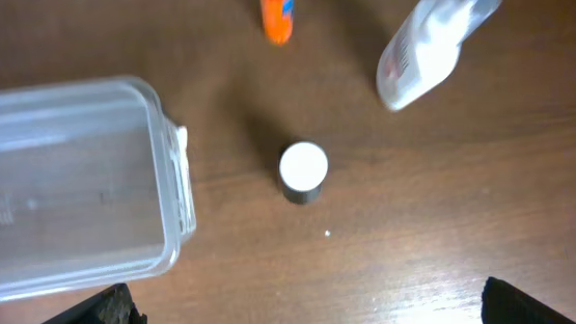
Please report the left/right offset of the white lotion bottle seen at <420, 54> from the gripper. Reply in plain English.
Roughly 3.4 inches to the right for the white lotion bottle seen at <420, 54>.

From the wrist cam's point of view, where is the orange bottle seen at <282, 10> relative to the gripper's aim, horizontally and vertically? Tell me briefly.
0.4 inches to the left and 3.2 inches up.

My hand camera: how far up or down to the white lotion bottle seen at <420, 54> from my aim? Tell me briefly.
Looks like 2.1 inches up.

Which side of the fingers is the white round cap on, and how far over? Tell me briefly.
Close to 0.2 inches to the right.

